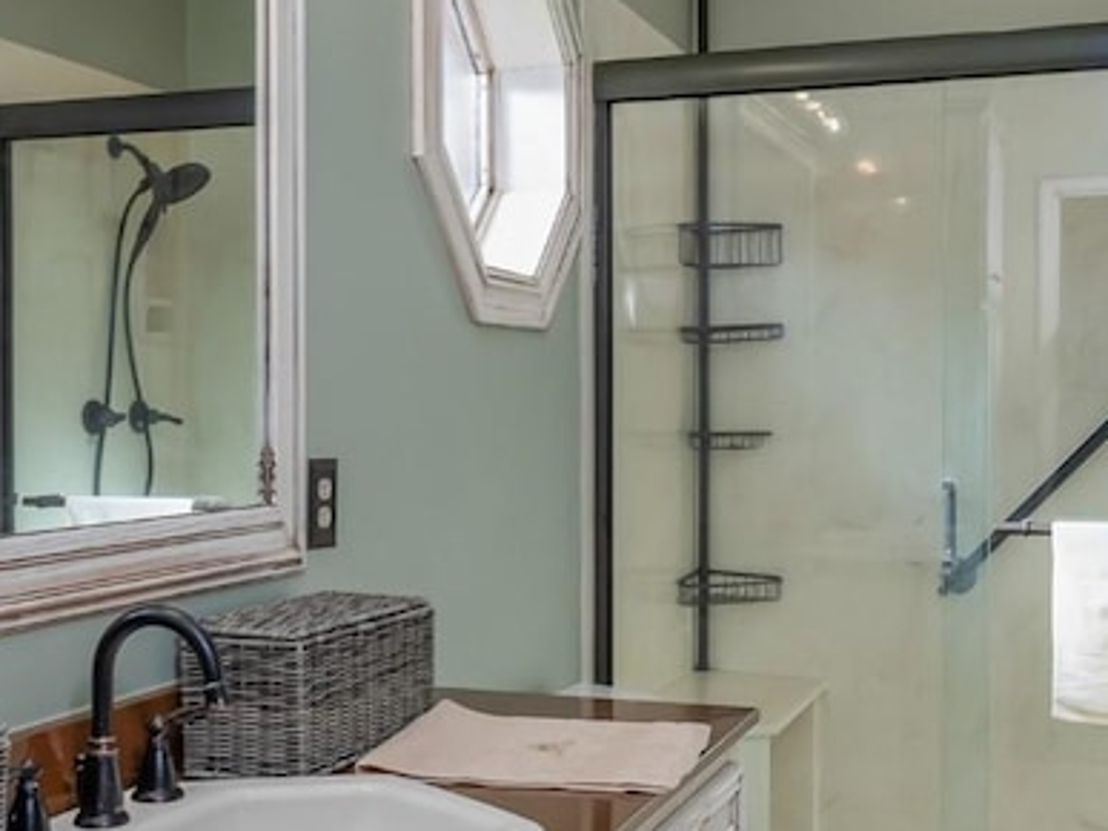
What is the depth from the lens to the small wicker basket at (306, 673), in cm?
172.5
